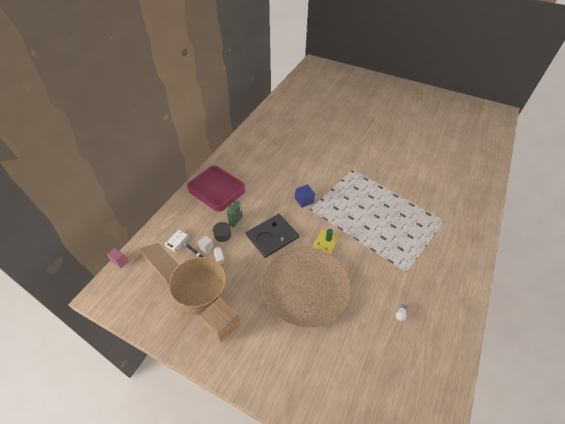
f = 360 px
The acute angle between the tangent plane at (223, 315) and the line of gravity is 90 degrees.
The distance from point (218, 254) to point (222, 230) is 65mm.
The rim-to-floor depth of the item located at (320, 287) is 19mm.
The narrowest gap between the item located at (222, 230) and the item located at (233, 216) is 11mm.
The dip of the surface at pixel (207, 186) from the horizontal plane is 0 degrees.
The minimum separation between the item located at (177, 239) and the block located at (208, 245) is 45mm.
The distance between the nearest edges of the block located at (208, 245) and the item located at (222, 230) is 18mm.
